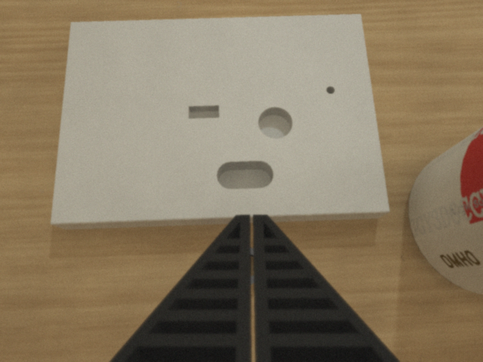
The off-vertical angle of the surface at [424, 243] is 0 deg.
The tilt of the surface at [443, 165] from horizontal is 90 deg.
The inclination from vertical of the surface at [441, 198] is 0 deg.
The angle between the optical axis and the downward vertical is 16 deg.
